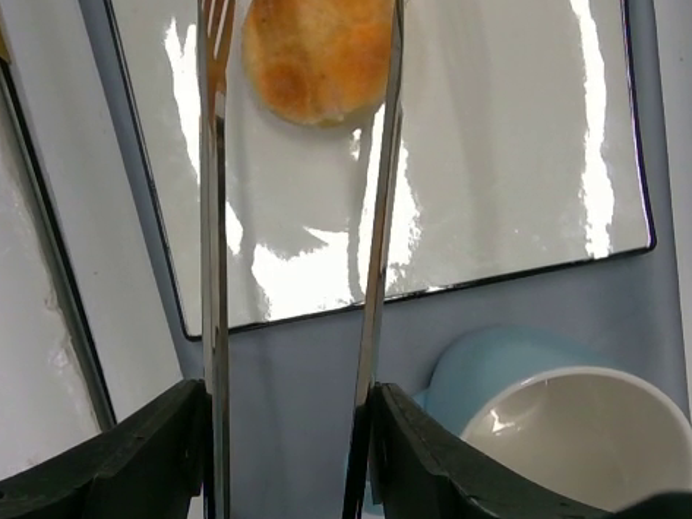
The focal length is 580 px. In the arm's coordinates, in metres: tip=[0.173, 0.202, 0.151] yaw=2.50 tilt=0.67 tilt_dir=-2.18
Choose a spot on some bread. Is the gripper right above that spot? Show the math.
Bread: at (318, 28)
Going straight down, the gripper lands at: (307, 308)
Gap right in the image ≈ 0.005 m
Gap up in the image ≈ 0.114 m
Image right, in the arm's axes = (cos(yaw), sin(yaw)) = (cos(2.50), sin(2.50)) = (-0.801, 0.598)
Image up, in the arm's axes = (-sin(yaw), cos(yaw)) = (-0.598, -0.801)
Move = gap right × image right + gap up × image up = 0.005 × (-0.801, 0.598) + 0.114 × (-0.598, -0.801) = (-0.072, -0.088) m
Goal = tip + move = (0.173, 0.202) + (-0.072, -0.088) = (0.101, 0.114) m
Distance to move = √((-0.072)² + (-0.088)²) = 0.114 m
Lined up (within 0.02 m)? 0.114 ≥ 0.02, so no
